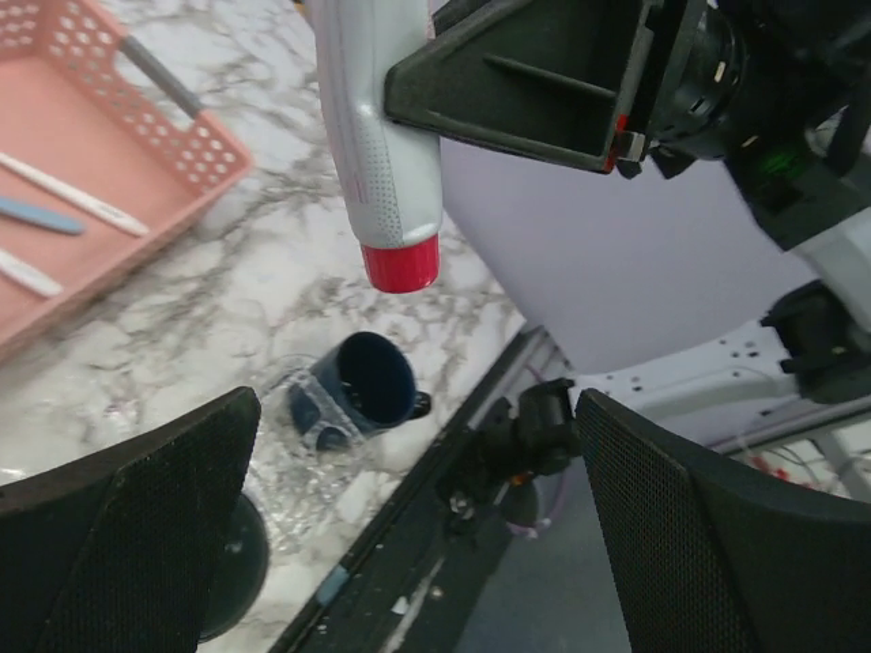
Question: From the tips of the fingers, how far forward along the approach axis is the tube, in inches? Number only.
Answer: 2.3

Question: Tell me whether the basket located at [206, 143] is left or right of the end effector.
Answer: left

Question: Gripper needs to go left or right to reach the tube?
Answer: left

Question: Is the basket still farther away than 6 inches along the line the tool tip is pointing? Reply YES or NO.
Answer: YES

